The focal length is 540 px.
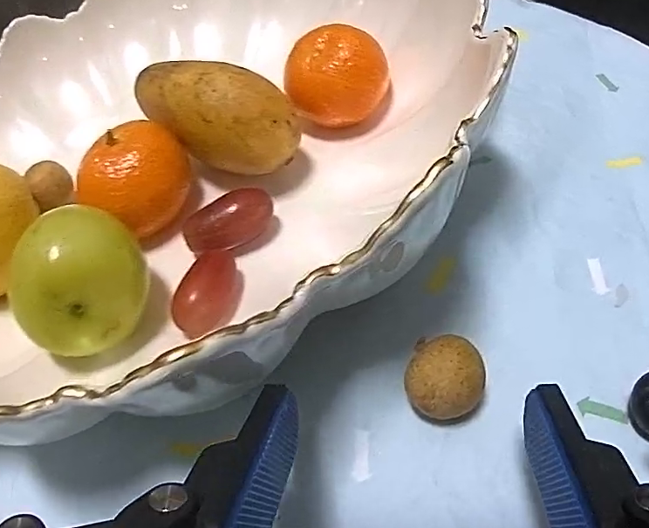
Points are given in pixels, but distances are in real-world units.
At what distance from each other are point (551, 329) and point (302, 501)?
8.9cm

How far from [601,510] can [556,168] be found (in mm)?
154

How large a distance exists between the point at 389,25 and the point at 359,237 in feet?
0.371

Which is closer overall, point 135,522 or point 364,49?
point 135,522

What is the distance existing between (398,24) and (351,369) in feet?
0.512

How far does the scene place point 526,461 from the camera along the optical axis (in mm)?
128

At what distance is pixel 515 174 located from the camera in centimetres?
19.5

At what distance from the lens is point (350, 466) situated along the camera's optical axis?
137mm

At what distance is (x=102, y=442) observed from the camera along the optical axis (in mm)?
153

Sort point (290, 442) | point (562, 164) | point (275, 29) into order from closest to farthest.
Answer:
point (290, 442), point (562, 164), point (275, 29)

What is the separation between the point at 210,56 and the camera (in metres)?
0.279

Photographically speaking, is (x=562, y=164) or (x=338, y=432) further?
(x=562, y=164)

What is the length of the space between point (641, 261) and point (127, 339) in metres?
0.174

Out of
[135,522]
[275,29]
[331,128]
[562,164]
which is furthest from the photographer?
[275,29]

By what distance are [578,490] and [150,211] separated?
6.42 inches

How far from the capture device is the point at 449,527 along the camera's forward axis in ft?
0.396

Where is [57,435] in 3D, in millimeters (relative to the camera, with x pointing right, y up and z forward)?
(-69, -43, 120)

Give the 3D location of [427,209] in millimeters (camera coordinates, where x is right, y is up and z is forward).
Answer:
(22, 12, 114)

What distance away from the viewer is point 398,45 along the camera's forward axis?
223mm

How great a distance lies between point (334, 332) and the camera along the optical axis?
16.5 centimetres

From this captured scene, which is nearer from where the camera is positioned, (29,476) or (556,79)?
(29,476)

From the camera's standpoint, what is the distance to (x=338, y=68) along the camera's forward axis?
8.04 inches

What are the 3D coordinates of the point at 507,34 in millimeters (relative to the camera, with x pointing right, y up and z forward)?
(52, 68, 140)
